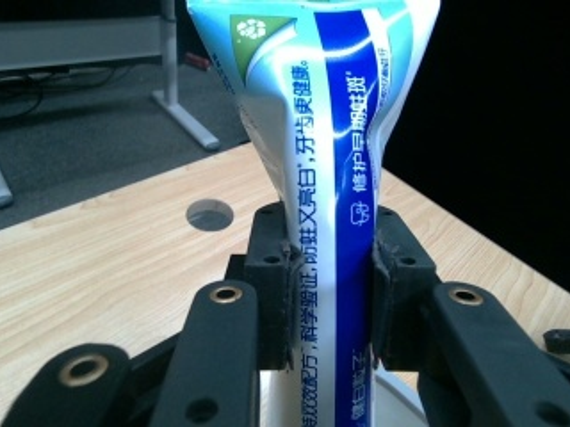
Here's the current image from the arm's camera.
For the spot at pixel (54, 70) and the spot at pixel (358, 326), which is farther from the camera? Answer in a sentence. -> The spot at pixel (54, 70) is further away.
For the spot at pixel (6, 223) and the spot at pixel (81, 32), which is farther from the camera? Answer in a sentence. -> The spot at pixel (81, 32) is further away.
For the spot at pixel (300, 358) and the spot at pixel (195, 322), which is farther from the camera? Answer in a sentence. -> The spot at pixel (300, 358) is further away.
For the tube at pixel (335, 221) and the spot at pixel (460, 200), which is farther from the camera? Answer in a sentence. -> The spot at pixel (460, 200) is further away.
